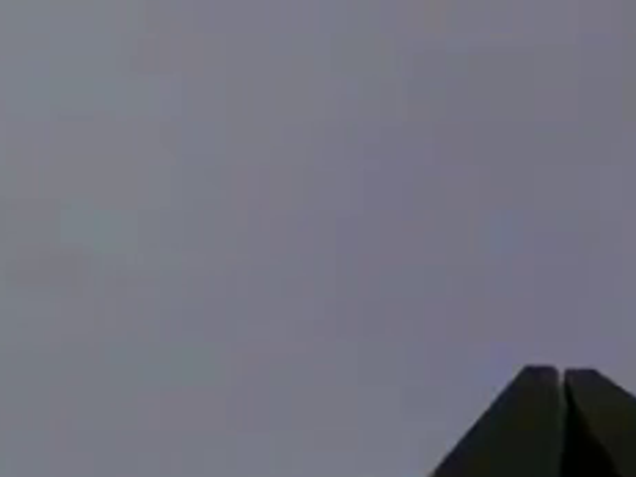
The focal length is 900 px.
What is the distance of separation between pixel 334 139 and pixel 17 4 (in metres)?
0.046

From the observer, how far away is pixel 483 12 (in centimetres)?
12.5

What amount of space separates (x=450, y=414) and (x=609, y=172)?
0.043 m

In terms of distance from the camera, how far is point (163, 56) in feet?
0.427

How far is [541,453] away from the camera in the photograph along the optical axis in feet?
0.248

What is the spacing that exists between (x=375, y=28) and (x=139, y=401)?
63 mm

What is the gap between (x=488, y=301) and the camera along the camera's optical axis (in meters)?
0.128

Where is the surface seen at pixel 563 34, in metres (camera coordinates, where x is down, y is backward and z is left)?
(-0.029, -0.124, -0.035)

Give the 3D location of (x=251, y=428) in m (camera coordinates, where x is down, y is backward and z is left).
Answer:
(0.028, -0.133, 0.009)

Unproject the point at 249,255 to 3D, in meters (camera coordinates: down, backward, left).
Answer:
(0.002, -0.131, 0.009)

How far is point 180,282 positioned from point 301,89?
0.105 ft

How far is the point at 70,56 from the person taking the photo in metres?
0.131

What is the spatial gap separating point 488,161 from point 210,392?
5.2 centimetres

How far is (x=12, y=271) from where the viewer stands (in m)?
0.134

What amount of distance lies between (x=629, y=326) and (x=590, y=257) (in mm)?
12

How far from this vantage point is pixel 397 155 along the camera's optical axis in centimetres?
12.8

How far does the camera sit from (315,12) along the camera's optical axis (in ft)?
0.419

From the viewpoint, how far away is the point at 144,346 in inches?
5.24
